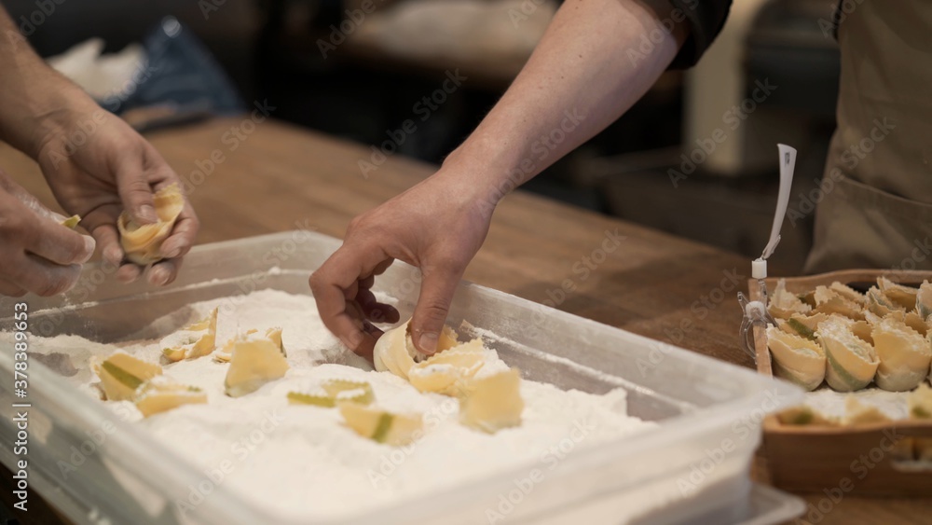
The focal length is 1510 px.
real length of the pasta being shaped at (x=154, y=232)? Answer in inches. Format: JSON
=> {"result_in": 2.6}
